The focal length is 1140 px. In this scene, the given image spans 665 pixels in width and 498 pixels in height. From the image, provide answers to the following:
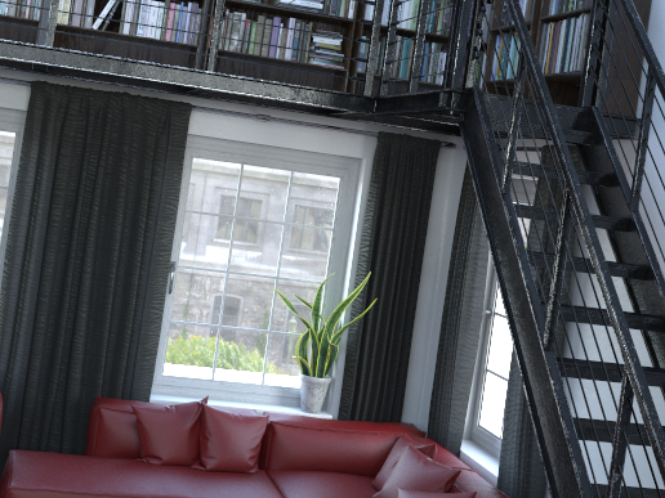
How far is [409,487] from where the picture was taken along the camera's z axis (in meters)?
6.01

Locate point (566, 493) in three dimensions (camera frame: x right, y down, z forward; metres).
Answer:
(0.75, 0.79, 3.81)

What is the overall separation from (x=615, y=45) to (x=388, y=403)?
285 centimetres

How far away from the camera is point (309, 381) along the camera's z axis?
706 cm

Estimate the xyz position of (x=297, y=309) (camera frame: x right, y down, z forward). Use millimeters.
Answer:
(-224, 377, 7210)

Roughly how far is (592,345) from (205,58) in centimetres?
267

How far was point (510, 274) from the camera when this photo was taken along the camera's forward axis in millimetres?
4392

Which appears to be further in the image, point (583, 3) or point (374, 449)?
point (374, 449)

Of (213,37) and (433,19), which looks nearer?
(213,37)

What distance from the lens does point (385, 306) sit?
23.3 ft

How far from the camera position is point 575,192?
3.94m

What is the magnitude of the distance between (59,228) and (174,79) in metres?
1.30

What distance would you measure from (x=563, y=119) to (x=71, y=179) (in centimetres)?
293

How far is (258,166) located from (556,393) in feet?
11.4

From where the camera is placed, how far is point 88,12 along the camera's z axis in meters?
6.29

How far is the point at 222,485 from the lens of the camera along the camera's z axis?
6.12 meters

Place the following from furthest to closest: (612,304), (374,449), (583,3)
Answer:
(374,449)
(583,3)
(612,304)

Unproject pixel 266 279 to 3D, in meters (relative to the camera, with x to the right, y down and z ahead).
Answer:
(-0.42, 0.19, 7.14)

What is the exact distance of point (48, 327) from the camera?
260 inches

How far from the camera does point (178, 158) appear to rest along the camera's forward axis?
6684 millimetres

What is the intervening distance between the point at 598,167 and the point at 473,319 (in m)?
1.88

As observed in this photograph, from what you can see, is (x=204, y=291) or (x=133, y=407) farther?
(x=204, y=291)

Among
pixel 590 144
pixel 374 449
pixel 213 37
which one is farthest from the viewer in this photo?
pixel 374 449
